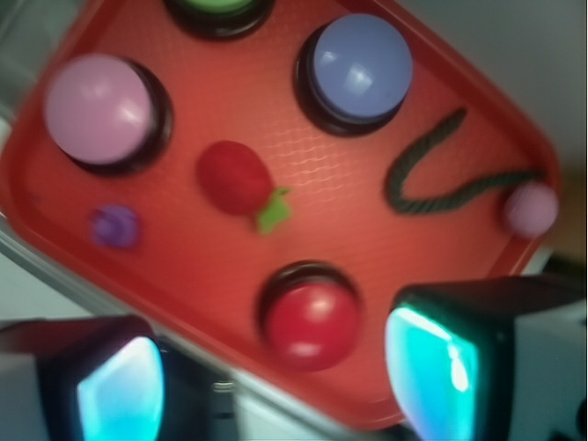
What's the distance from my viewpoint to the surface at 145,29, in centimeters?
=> 21.7
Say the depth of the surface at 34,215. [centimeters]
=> 22.1
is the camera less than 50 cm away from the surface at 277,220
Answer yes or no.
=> yes
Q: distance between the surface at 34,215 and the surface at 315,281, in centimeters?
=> 22.1
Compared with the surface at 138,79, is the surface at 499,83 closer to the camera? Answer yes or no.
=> no
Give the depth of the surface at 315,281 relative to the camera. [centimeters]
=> 22.6
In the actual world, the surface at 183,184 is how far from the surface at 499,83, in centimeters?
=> 27.5
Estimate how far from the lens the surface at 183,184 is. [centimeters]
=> 23.3
